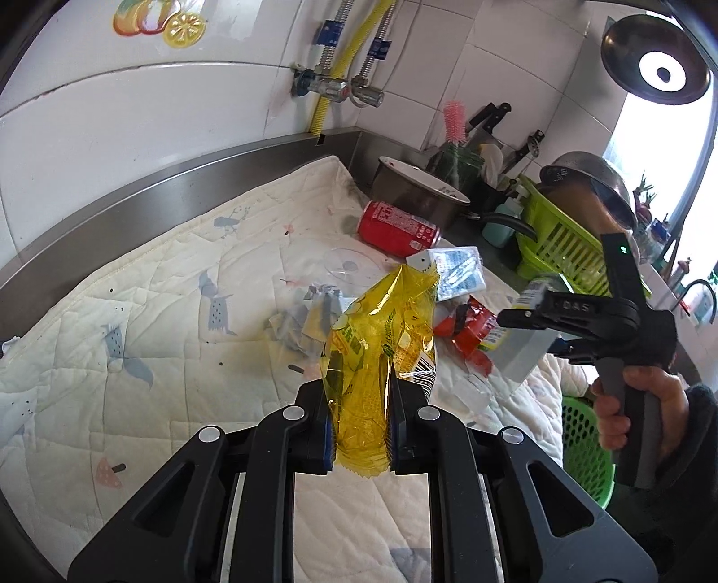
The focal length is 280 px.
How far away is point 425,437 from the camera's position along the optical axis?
6.9cm

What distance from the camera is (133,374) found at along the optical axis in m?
0.165

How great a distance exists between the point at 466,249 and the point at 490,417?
21.8cm

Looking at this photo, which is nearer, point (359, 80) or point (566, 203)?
point (359, 80)

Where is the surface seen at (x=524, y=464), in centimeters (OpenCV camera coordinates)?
(4.0, 4.3, 4.9)

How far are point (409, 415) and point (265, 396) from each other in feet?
0.537

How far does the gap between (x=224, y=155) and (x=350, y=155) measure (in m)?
0.370

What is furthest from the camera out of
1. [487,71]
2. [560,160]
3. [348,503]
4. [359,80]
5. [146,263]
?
[487,71]

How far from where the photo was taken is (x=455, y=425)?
6.7cm

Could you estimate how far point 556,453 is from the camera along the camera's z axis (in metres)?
0.227

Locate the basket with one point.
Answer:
(584, 449)

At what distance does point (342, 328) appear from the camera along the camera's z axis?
10.3cm

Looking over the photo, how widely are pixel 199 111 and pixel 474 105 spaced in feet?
2.344

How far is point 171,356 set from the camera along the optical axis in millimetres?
193

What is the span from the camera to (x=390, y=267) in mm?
384

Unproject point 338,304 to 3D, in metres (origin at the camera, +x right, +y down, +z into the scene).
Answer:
(-0.017, 0.010, 0.203)

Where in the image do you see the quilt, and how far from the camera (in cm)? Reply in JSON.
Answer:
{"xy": [135, 278], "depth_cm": 19.1}

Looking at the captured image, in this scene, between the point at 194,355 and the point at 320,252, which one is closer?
the point at 194,355

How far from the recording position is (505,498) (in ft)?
0.151

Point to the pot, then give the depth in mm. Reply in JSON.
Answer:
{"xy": [418, 193], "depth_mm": 413}
